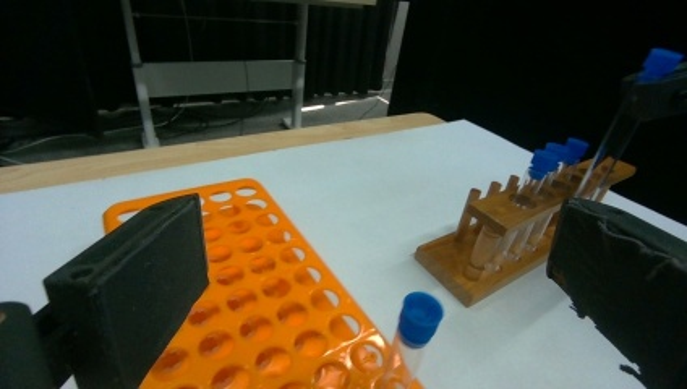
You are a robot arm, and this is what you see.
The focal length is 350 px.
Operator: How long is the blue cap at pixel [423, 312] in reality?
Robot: 2.1 cm
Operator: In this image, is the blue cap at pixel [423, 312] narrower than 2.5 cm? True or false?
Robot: true
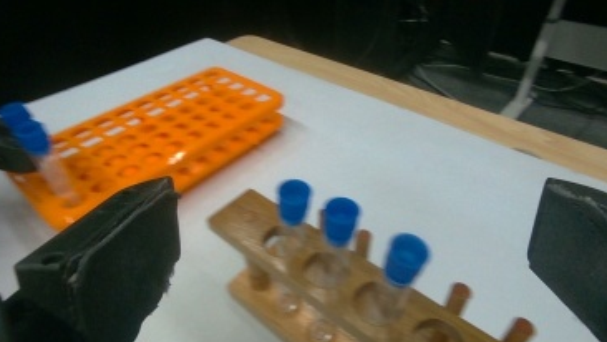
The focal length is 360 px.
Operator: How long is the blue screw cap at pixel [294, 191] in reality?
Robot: 2.1 cm
